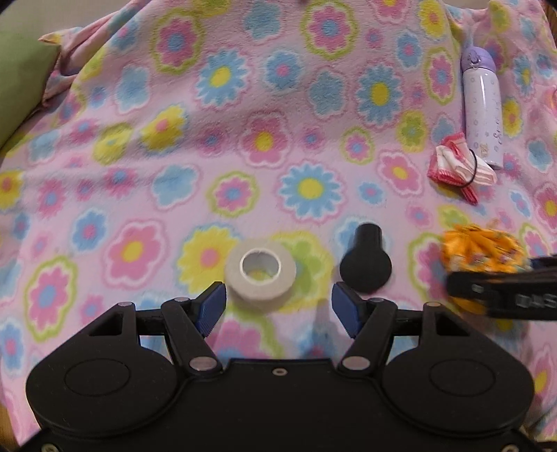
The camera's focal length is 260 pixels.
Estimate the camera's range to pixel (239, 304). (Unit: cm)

Approximately 17.5 cm

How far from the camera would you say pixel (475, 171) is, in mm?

Approximately 226 mm

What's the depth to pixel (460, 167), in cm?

Approximately 22.9 cm

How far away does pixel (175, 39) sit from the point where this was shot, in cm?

Approximately 22.4 cm

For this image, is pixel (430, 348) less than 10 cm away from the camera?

Yes

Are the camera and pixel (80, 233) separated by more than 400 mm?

No

